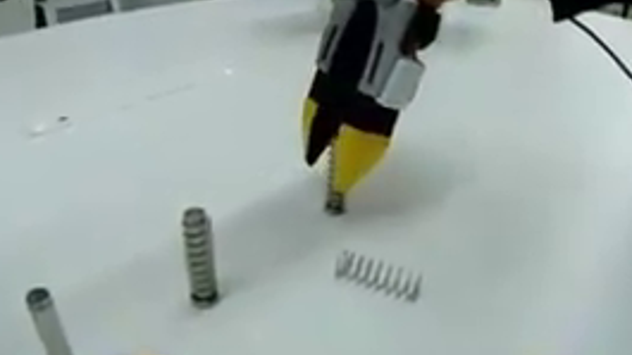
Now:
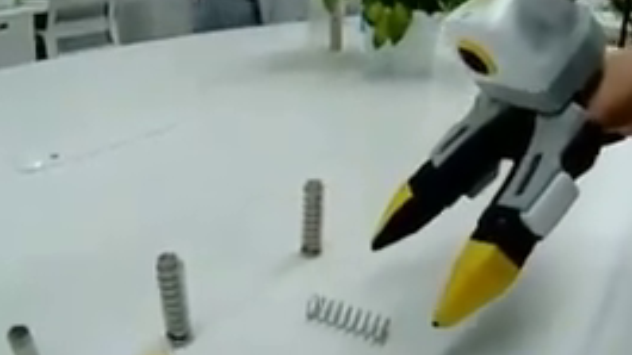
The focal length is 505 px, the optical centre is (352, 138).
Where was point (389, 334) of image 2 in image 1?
[421, 291]
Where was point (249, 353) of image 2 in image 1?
[278, 312]
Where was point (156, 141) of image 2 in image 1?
[167, 103]
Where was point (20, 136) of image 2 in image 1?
[27, 101]
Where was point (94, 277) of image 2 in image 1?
[111, 238]
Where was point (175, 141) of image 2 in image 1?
[187, 102]
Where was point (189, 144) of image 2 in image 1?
[202, 105]
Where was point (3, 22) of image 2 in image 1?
out of view
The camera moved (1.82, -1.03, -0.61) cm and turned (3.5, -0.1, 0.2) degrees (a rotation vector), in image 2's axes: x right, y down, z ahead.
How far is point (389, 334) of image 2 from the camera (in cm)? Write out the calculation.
In image 1: (421, 291)
Lens distortion: too large to triangulate
Estimated depth ≈ 28.6 cm
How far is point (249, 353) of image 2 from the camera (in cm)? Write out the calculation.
In image 1: (278, 312)
Lens distortion: too large to triangulate
Estimated depth ≈ 26.3 cm
